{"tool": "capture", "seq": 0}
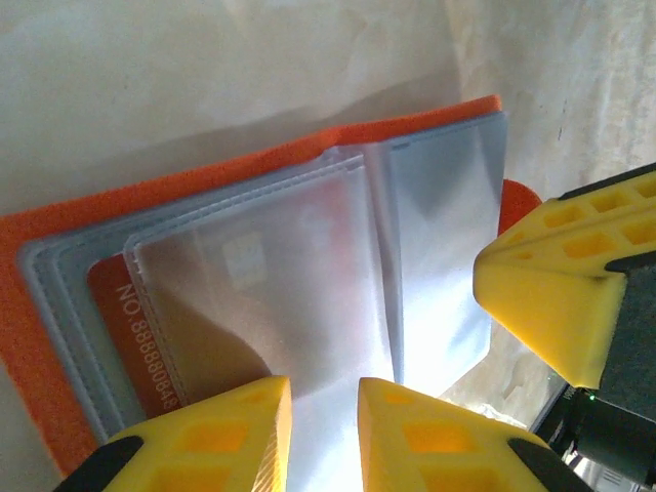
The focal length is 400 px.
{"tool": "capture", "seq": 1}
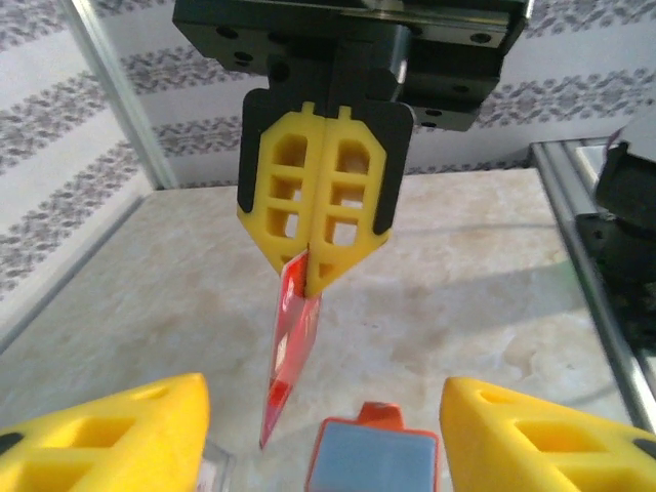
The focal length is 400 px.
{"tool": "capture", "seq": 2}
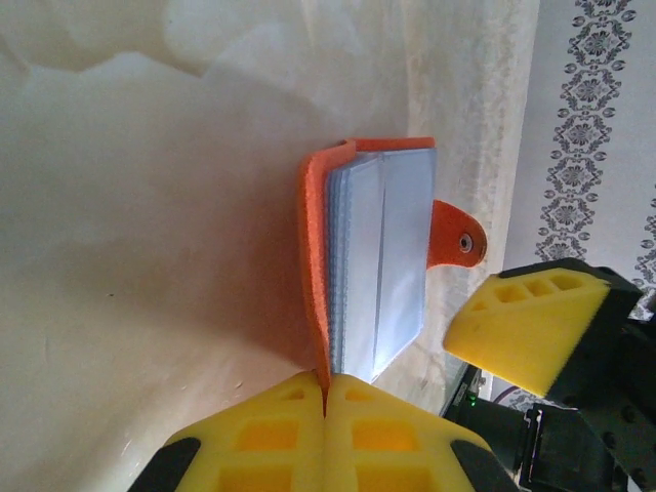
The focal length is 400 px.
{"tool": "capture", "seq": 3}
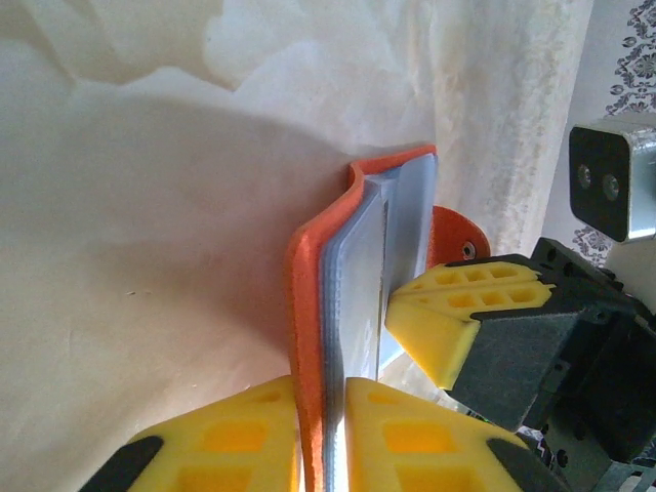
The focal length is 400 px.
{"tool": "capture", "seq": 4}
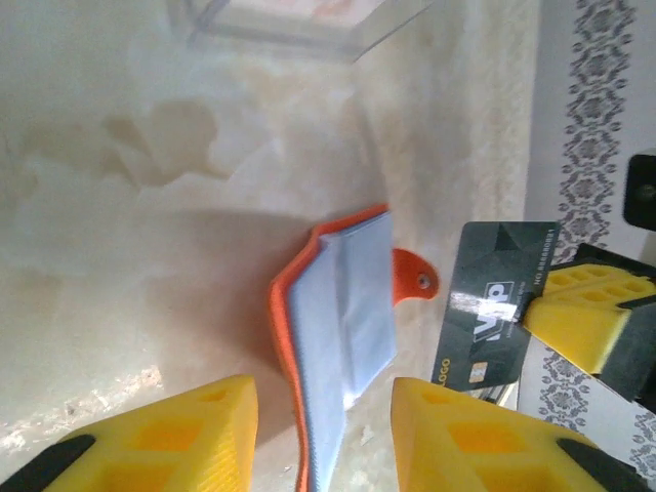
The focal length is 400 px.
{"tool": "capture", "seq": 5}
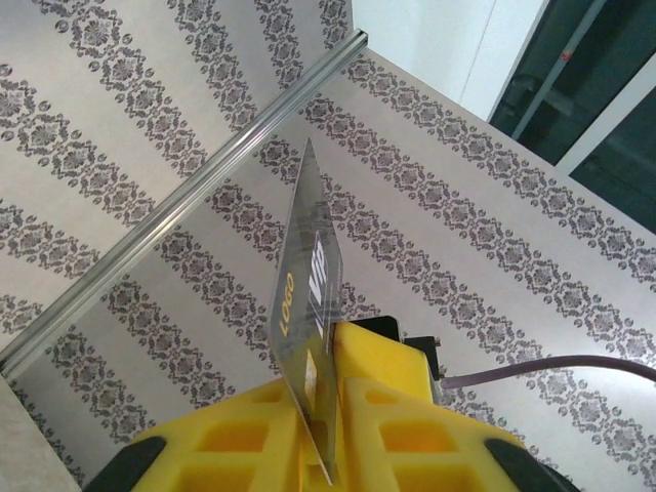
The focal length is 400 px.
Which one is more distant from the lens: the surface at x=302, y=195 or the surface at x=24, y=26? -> surface at x=24, y=26
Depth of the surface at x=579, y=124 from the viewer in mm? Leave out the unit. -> 2111
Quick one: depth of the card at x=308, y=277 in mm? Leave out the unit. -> 95
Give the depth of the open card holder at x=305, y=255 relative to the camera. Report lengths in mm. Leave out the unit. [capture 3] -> 73
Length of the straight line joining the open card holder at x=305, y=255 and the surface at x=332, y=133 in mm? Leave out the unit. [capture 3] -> 64
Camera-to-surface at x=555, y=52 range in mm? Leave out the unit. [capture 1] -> 584
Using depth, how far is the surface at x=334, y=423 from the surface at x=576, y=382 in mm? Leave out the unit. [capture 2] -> 155
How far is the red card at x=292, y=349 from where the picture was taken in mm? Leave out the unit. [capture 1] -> 135
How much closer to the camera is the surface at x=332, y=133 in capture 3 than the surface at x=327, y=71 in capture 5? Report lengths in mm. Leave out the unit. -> 723
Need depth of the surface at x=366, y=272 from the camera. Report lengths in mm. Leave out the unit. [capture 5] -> 730
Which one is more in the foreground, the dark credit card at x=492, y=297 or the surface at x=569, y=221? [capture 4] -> dark credit card at x=492, y=297
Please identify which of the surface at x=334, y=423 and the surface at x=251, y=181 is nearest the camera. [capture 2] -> surface at x=334, y=423
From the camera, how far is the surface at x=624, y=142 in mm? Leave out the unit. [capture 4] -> 579
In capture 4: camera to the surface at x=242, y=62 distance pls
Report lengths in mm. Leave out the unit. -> 148
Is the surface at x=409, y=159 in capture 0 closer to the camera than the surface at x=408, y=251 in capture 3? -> yes
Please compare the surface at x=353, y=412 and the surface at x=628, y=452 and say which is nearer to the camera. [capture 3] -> surface at x=353, y=412
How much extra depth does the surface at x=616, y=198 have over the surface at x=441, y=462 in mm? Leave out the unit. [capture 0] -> 54
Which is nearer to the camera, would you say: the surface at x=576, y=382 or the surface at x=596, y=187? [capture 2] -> surface at x=576, y=382
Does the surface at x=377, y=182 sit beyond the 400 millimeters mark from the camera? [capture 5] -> yes
